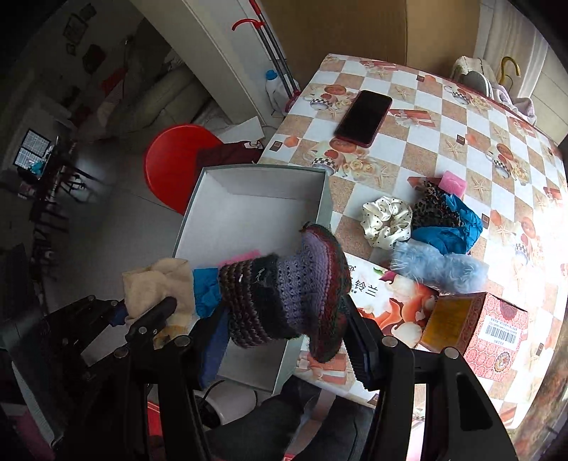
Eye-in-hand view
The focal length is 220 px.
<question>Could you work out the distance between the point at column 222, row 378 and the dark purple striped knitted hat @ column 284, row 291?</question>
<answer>0.223 meters</answer>
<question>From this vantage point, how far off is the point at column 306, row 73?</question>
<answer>0.723 meters</answer>
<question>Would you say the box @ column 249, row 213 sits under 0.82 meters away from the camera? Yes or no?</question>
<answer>Yes</answer>
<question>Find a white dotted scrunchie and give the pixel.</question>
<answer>column 385, row 220</answer>
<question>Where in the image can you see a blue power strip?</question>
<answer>This image doesn't seem to have a blue power strip in it.</answer>
